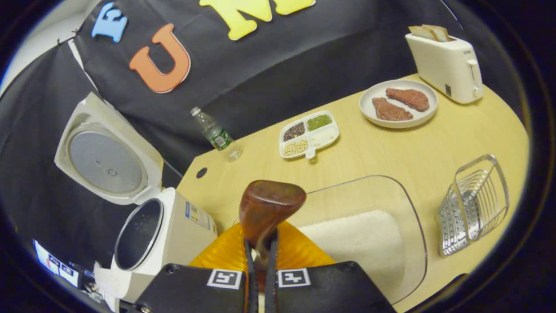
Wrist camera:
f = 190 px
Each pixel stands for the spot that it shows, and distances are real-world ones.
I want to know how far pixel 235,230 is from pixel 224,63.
0.675 meters.
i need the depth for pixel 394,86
0.393 meters.
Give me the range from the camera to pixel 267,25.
0.472 meters.
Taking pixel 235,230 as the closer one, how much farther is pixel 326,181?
0.218 meters.
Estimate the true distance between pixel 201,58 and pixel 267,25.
0.302 meters.
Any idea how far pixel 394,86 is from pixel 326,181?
0.364 meters.
